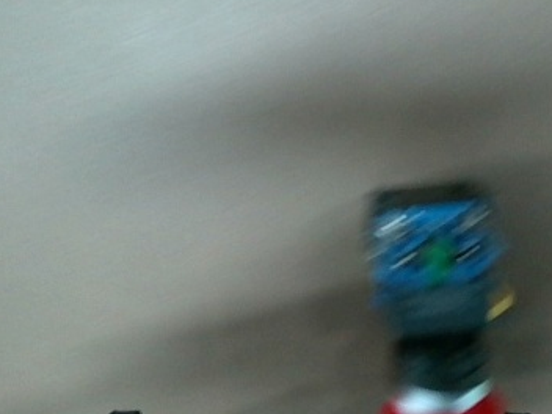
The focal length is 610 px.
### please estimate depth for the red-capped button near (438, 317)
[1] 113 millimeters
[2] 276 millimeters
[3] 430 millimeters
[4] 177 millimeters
[4]

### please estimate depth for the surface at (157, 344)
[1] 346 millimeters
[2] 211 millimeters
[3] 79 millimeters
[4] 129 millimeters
[2]

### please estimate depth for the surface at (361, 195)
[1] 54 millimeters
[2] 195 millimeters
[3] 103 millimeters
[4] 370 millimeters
[2]

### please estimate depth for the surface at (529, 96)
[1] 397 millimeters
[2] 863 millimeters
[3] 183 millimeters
[3]

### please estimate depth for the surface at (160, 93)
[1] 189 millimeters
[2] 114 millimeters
[1]

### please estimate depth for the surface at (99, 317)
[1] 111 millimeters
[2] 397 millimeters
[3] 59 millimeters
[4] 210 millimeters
[4]

